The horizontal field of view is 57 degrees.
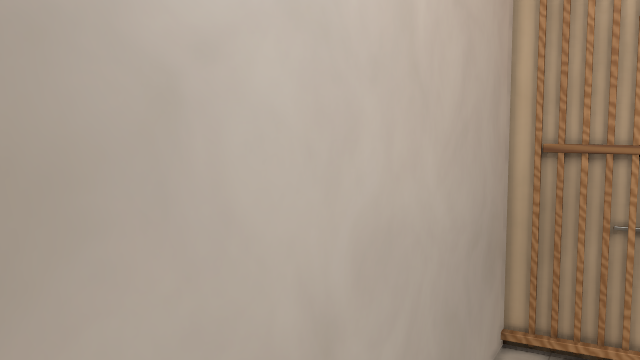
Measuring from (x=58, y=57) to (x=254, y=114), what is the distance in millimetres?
334

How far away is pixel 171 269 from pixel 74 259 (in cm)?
14.6

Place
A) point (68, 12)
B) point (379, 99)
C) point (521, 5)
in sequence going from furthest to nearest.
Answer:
point (521, 5)
point (379, 99)
point (68, 12)

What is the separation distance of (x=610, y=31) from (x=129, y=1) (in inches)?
83.06

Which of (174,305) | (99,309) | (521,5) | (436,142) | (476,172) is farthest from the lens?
(521,5)

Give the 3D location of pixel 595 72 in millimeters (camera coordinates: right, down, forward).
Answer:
(1077, -420, 2289)

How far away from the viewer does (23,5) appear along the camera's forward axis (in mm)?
543

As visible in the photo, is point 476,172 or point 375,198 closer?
point 375,198

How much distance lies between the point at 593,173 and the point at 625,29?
22.06 inches

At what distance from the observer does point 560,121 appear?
7.693 ft

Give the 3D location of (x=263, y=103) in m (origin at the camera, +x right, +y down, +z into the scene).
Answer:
(-0.086, -0.116, 0.888)

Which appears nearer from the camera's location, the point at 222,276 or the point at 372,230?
the point at 222,276

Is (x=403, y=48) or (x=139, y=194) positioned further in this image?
(x=403, y=48)

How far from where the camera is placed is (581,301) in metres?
2.376

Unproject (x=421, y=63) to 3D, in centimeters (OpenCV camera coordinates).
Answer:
(25.8, -29.6, 148.8)

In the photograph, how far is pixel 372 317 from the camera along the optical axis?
1.293m

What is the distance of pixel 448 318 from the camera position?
5.947 ft

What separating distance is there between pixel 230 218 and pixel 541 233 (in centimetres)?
193.7

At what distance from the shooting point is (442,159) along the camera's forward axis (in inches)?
66.15

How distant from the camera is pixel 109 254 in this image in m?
0.645

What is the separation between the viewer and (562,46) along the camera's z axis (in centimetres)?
231.4

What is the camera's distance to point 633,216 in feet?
7.388
